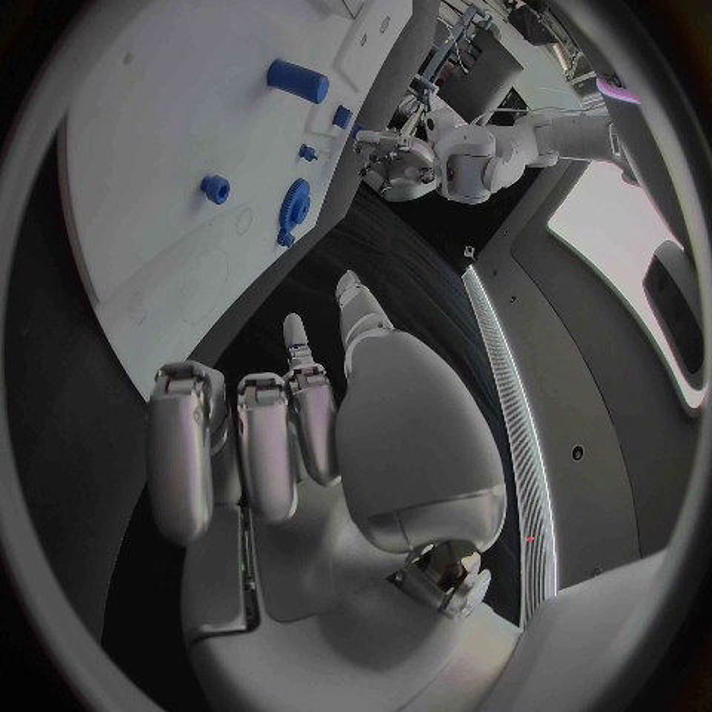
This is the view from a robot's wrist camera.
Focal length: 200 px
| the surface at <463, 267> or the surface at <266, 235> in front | surface at <266, 235> |
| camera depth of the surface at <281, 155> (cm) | 15.2 |
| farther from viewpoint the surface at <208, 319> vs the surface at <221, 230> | surface at <208, 319> |
